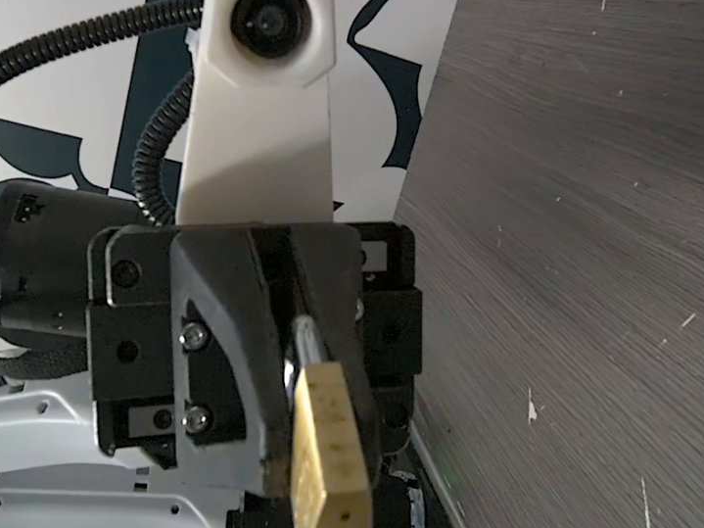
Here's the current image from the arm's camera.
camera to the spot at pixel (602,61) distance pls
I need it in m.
In camera coordinates, the spot at pixel (602,61) has a depth of 0.404 metres.
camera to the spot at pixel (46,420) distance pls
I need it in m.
In camera coordinates, the spot at pixel (46,420) has a depth of 0.332 metres.
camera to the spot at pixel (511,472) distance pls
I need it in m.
In camera coordinates, the spot at pixel (511,472) has a depth of 0.427 metres.
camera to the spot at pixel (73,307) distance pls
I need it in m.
In camera coordinates, the spot at pixel (73,307) has a depth of 0.256 metres.
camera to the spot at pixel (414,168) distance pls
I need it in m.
In camera coordinates, the spot at pixel (414,168) has a depth of 0.667 metres.
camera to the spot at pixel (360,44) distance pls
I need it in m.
In camera coordinates, the spot at pixel (360,44) has a depth of 0.699 metres.
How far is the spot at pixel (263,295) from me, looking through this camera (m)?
Relative to the camera, the spot at pixel (263,295) sits at a depth of 0.160 metres.
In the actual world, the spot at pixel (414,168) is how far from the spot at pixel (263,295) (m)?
Measured point to point, the spot at pixel (414,168) and the spot at pixel (263,295) are 0.523 metres apart.
